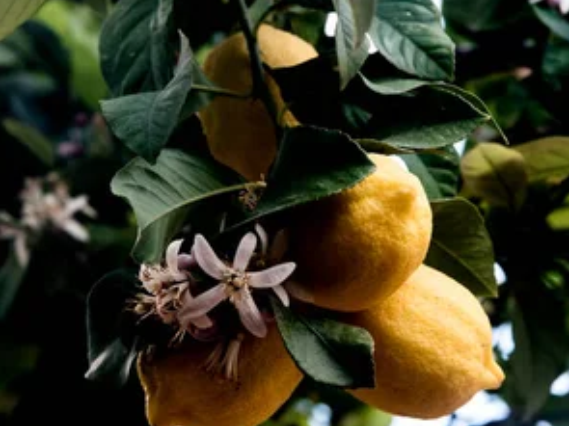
Operator: Guess how far the stem @ (x=253, y=49) is from the lens.
Robot: Around 858 mm
Operator: Work out how far the ripe yellow lemon @ (x=215, y=392) is from the camera's viewpoint.
Robot: Around 824 mm
Operator: Kindly provide the distance between the ripe yellow lemon @ (x=215, y=392) and the stem @ (x=253, y=49).
Robot: Around 158 mm
